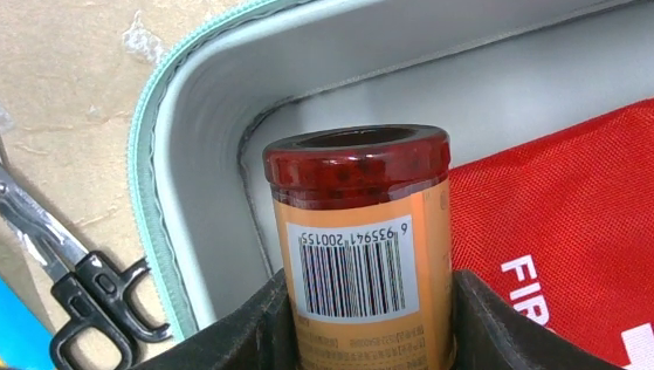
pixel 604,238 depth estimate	17.6 cm
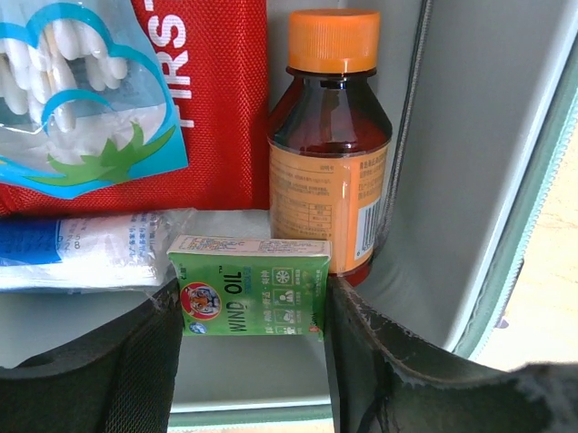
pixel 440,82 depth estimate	13.3 cm
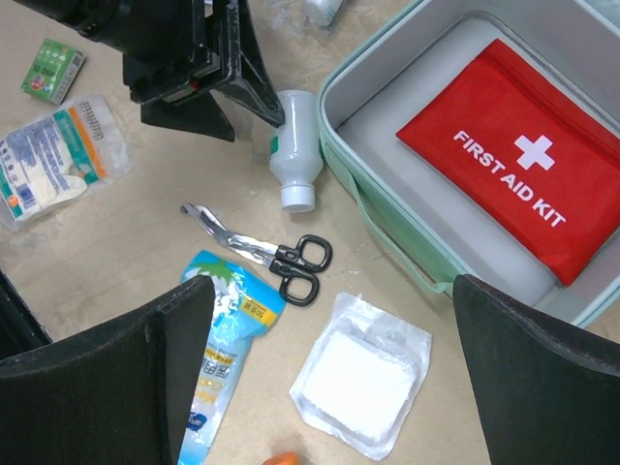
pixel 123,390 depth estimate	8.9 cm
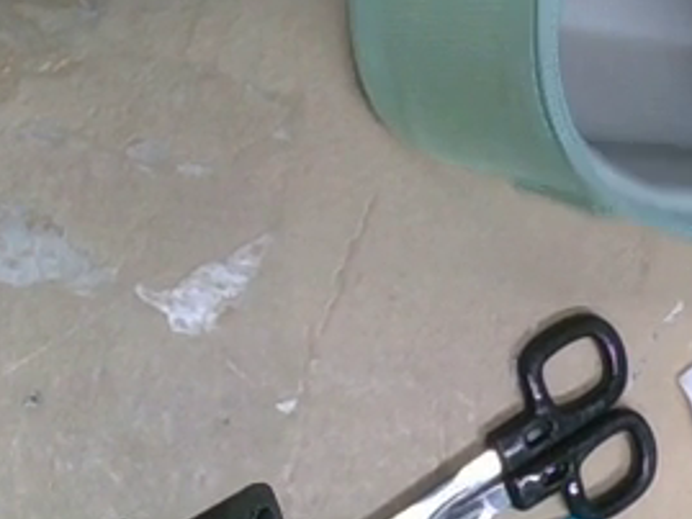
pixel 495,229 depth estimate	28.6 cm
